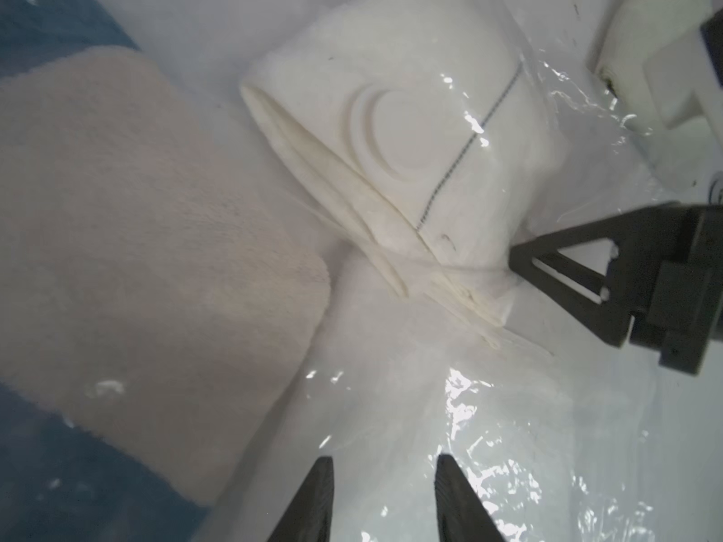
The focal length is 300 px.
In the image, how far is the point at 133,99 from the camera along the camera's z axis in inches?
5.24

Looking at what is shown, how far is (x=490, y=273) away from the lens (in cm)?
18.3

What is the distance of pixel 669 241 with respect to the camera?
14.1 cm

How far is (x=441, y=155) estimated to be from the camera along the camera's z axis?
15.9 cm

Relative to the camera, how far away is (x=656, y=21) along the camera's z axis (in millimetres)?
329

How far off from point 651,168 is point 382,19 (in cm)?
35.8

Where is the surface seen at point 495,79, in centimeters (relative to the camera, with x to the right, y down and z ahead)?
(7.4, -9.8, 17.2)

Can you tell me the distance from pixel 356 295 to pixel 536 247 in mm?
110

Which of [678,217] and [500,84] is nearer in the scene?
[678,217]

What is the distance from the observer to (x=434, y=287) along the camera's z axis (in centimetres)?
16.7

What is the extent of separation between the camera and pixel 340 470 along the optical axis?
0.149 m

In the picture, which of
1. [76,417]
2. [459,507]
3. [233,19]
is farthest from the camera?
[233,19]

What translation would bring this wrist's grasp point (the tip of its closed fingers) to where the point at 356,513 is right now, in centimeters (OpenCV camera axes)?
(-0.4, 6.1, 5.6)

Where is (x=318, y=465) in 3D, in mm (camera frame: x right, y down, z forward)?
(-12, 51, 82)

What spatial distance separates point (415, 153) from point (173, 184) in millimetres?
112

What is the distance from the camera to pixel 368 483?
15.3cm

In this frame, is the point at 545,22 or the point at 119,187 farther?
the point at 545,22

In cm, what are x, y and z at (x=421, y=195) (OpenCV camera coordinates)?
(3.1, -3.5, 15.5)

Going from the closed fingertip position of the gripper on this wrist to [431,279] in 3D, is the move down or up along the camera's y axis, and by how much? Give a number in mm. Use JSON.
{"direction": "up", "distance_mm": 50}

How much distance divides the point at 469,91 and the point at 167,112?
0.148 meters

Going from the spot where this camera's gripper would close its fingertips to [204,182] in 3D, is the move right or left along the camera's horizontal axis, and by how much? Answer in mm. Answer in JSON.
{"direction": "left", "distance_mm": 71}

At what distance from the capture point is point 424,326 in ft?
0.546

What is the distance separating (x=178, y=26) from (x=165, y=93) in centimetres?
3.8

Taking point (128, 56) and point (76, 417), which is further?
point (128, 56)

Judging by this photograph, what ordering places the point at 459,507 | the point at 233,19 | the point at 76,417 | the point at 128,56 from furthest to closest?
the point at 233,19
the point at 128,56
the point at 76,417
the point at 459,507

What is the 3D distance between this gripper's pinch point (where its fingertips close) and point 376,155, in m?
0.117

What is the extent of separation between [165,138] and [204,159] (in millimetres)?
17
